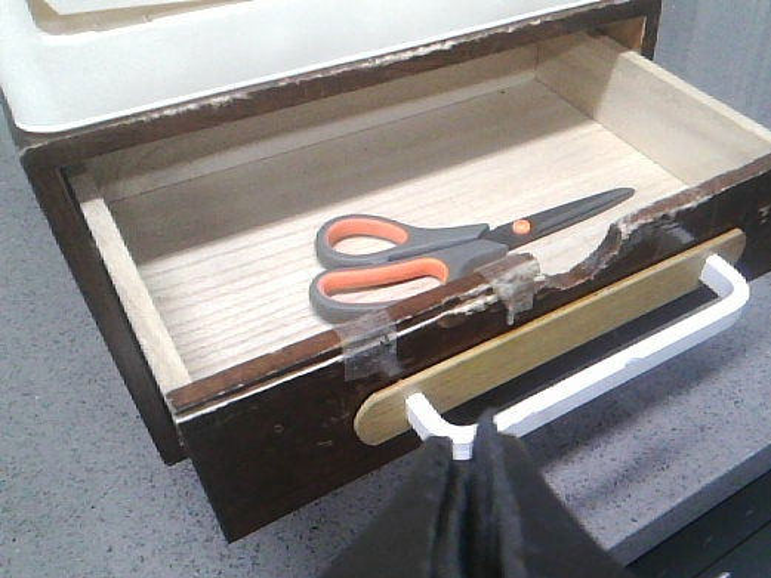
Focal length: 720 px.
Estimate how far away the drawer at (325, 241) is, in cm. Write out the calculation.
True size ≈ 33.7 cm
Opposite edges: (111, 350), (665, 71)
Size in pixels = √((665 - 111)² + (350 - 71)²) = 620 px
Depth = focal length × true size / size in pixels = 720 × 33.7 / 620 = 39.1 cm
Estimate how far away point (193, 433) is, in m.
0.223
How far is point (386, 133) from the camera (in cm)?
46.3
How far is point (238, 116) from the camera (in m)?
0.326
